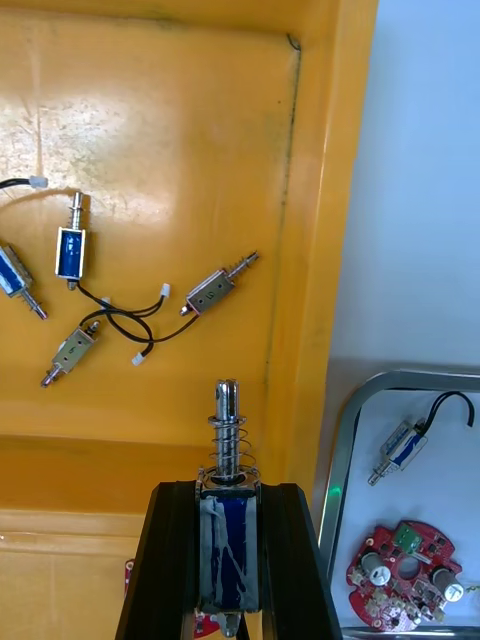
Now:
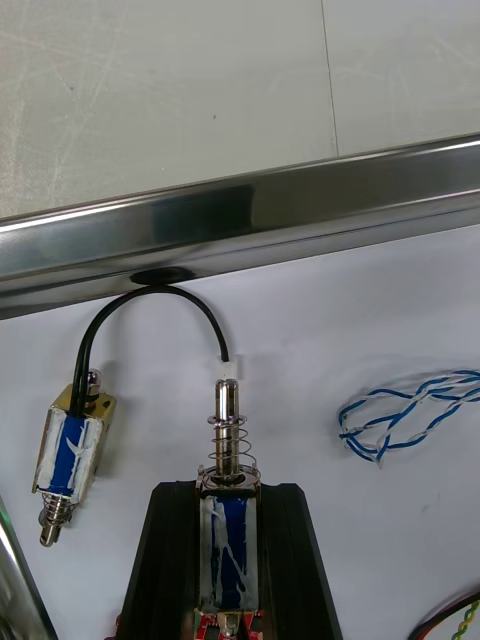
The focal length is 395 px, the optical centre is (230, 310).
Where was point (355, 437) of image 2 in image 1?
out of view
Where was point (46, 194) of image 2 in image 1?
[427, 347]
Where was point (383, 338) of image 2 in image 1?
out of view
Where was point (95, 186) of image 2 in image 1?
[445, 349]
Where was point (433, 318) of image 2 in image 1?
out of view
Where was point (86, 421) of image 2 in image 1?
[421, 438]
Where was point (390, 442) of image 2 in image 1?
out of view
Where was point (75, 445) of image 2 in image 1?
[413, 446]
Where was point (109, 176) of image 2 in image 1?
[452, 347]
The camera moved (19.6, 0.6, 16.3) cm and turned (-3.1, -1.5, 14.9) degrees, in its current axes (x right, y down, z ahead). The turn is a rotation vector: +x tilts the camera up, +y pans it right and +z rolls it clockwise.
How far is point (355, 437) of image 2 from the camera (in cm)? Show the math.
Same point in image 1: out of view, so can't triangulate
Depth by eye ≈ 13.2 cm
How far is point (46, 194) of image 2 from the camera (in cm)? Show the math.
Same point in image 1: (427, 347)
Lens distortion: small
With the camera's turn undone = (427, 347) rotated by (3.1, 1.5, -14.9) degrees = (440, 272)
Parallax in x = 440 - 46 = 394 px
Pixels from centre = 440 - 230 = 210 px
Depth = (focal length · move right - pixels from centre · move ahead) / parallax = (395 · 19.6 - 210 · 16.3) / 394 = (7742 - 3423) / 394 = 4319 / 394 = 11.0 cm
